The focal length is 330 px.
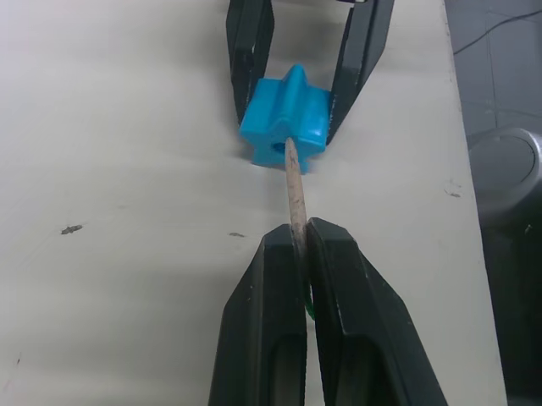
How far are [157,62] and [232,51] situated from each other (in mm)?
48

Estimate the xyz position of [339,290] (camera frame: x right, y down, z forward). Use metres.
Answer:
(0.013, 0.017, 0.064)

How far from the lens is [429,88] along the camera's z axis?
16.8cm

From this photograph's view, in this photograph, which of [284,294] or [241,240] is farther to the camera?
[241,240]

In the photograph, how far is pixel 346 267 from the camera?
0.226ft

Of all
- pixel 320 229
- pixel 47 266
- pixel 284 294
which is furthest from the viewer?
pixel 47 266

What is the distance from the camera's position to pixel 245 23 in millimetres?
131

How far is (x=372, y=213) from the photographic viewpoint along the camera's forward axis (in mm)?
137

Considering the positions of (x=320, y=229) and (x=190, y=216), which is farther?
(x=190, y=216)

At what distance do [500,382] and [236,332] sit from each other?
0.367ft

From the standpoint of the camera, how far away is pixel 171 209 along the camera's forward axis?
13.2 centimetres

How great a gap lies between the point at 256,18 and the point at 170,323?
0.120 metres

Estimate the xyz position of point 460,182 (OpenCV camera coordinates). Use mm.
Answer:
(86, -9, 148)

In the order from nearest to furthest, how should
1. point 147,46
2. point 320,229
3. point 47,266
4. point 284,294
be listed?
point 284,294 → point 320,229 → point 47,266 → point 147,46

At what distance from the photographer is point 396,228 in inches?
5.34

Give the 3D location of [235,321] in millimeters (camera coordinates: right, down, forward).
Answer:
(-7, 23, 63)

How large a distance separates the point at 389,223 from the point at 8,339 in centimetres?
14.5

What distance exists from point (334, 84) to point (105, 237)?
10.7 centimetres

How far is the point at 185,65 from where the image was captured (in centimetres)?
15.9

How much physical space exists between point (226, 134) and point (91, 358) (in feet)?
0.323

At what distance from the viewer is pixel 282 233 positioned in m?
0.084

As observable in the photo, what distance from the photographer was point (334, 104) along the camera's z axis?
130 millimetres

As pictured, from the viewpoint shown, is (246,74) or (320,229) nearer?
(320,229)
